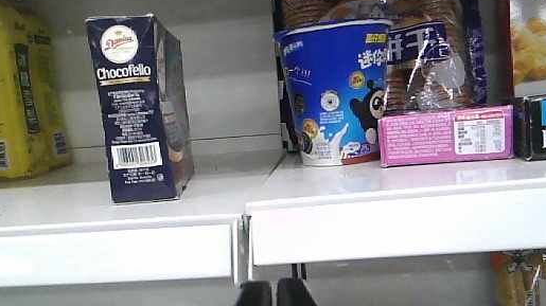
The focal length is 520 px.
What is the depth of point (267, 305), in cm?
10.2
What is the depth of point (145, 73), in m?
0.33
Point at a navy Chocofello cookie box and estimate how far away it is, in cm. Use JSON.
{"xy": [136, 53], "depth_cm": 32.8}
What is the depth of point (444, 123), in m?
0.35
